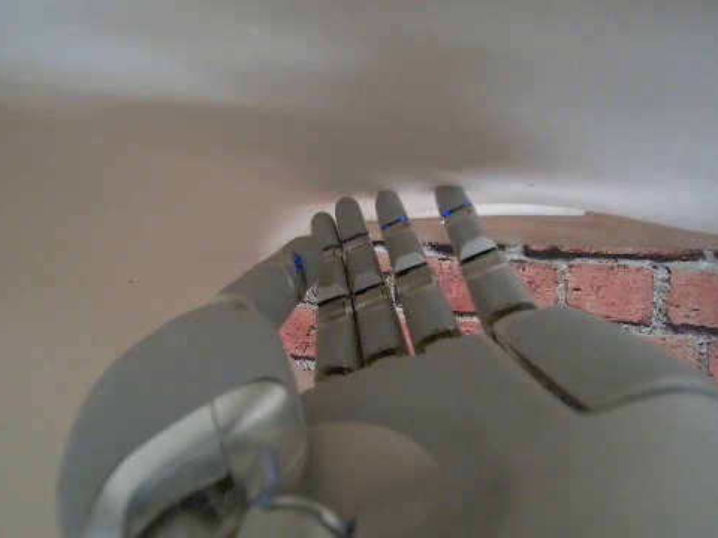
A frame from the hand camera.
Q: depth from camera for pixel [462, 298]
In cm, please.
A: The depth is 40.0 centimetres.
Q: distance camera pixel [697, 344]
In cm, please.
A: Pixel [697, 344] sits about 37.4 centimetres away.
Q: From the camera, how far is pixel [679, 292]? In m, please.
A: It's roughly 0.380 metres from the lens.
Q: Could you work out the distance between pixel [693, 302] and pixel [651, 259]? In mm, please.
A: Around 56 millimetres, point to point.
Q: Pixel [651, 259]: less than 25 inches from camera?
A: yes
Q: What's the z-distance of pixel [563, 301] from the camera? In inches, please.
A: Depth: 15.3 inches.
